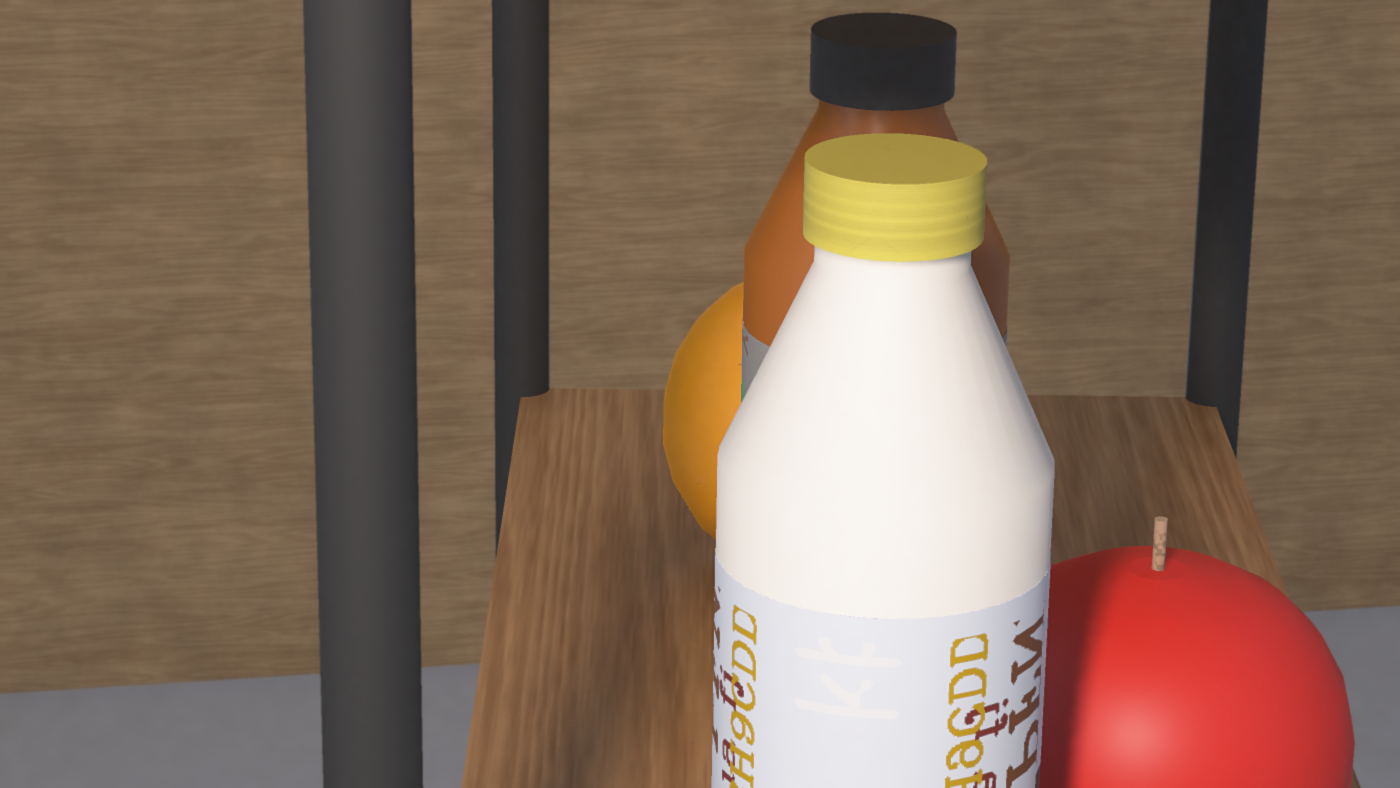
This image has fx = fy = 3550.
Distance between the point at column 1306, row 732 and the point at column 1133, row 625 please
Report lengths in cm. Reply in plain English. About 3.8 centimeters, straight-line.
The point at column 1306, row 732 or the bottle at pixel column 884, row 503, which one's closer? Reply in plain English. The bottle at pixel column 884, row 503 is nearer the lens.
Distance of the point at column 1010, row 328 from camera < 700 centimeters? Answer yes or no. yes
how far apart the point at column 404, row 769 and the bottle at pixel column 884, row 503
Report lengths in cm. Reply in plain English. About 9.2 centimeters apart.
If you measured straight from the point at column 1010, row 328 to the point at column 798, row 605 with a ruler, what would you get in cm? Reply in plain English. Roughly 298.6 centimeters in a straight line.
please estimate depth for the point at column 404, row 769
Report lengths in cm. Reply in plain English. About 53.9 centimeters.
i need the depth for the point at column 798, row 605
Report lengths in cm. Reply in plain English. It's roughly 58.5 centimeters from the lens.
